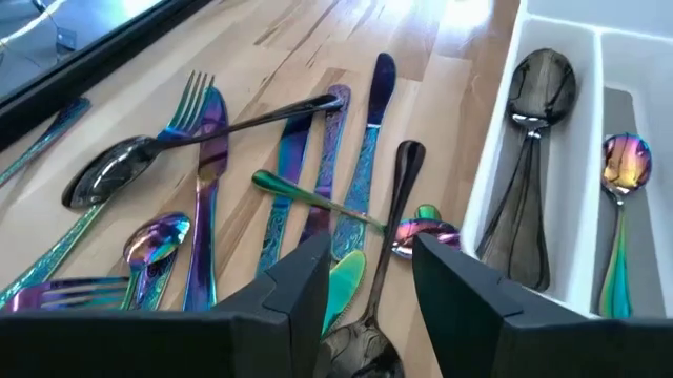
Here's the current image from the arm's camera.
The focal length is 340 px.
Operator: Looking through the gripper camera, what's the vertical distance between the gripper's aim line and the fork at pixel x=74, y=293?
A: up 0.048 metres B: down 0.048 metres
Robot: B
Operator: For this frame, decide whether the end effector is aligned with the dark black spoon handle at pixel x=410, y=156 to within 0.027 metres.
A: Yes B: No
Robot: B
Operator: In which lateral direction, left or right, does the rainbow spoon at pixel x=627, y=155 sit relative to the gripper?
A: right B: left
Robot: A
Operator: Please estimate the fingertips' distance from the dark shiny spoon at pixel x=120, y=163.
A: 0.122 metres B: 0.195 metres C: 0.311 metres
Robot: B
Operator: With 0.2 metres more along my pointing direction, would I still be short of the dark black spoon handle at pixel x=410, y=156?
A: Yes B: No
Robot: B
